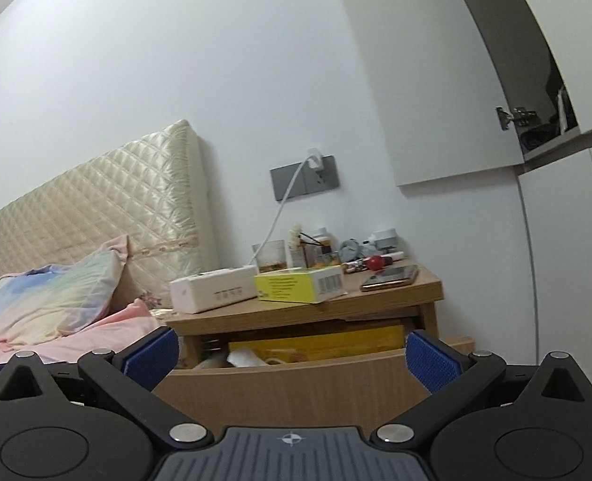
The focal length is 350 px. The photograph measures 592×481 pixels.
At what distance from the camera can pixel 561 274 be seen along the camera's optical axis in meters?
0.60

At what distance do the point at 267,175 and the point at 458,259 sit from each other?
544 mm

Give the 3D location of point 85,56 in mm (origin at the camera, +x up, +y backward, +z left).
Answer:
(734, -1070, 829)

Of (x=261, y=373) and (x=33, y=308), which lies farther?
(x=33, y=308)

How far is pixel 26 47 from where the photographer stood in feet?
3.88

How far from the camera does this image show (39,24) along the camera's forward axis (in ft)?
3.83

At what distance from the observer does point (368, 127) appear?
2.840 feet

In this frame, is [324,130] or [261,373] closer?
[261,373]

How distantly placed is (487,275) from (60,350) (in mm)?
940

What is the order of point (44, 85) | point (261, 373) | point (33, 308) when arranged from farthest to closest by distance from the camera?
point (44, 85) > point (33, 308) > point (261, 373)

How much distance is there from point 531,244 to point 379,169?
0.45 metres

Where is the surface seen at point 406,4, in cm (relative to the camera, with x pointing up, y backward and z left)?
(66.3, -79.2, -31.2)

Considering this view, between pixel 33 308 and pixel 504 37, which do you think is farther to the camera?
pixel 504 37

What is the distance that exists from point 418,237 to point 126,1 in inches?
53.41

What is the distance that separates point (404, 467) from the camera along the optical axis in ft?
0.15

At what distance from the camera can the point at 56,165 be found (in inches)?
43.25

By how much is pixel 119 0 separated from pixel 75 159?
67.8cm

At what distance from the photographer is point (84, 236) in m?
0.91

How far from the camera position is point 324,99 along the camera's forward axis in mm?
888

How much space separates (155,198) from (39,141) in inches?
31.07

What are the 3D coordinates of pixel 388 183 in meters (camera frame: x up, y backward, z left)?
(0.144, -0.860, -0.234)

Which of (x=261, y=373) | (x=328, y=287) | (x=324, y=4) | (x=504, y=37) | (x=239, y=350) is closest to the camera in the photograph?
(x=261, y=373)

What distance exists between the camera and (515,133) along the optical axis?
74.4 centimetres
